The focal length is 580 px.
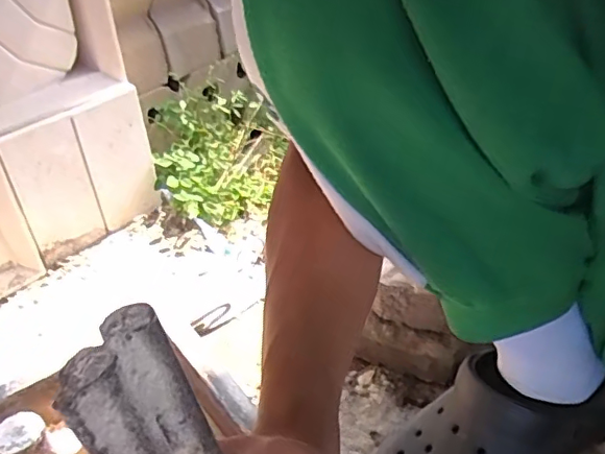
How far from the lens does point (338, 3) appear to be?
205 mm

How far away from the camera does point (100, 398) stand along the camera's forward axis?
0.455 feet

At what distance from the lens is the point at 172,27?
907 millimetres

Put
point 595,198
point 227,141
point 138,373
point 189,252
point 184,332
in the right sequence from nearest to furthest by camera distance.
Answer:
point 138,373, point 595,198, point 184,332, point 189,252, point 227,141

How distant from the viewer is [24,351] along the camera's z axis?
71.4 centimetres

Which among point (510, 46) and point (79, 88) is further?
point (79, 88)

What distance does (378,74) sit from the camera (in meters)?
0.22

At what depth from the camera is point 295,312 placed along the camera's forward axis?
0.978 ft

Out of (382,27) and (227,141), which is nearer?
(382,27)

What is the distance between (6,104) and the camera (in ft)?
2.39

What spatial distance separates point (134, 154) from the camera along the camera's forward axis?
2.839 ft

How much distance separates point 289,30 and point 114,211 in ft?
2.33

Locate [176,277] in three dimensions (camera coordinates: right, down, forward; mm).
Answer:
(-177, 70, 798)

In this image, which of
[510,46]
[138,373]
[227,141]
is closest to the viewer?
[138,373]

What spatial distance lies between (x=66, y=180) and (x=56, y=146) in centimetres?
5.0

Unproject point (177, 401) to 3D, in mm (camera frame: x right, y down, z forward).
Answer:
(-36, 50, 164)

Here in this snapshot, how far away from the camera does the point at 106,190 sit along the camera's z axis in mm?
852

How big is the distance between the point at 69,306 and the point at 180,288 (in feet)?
0.52

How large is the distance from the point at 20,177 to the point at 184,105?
0.902 feet

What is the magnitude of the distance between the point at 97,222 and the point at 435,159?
71.1 centimetres

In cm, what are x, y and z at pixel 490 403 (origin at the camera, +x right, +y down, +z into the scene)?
(14.8, 14.0, 46.2)

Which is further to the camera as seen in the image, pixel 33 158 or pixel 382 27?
pixel 33 158

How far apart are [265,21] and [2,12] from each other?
0.62m
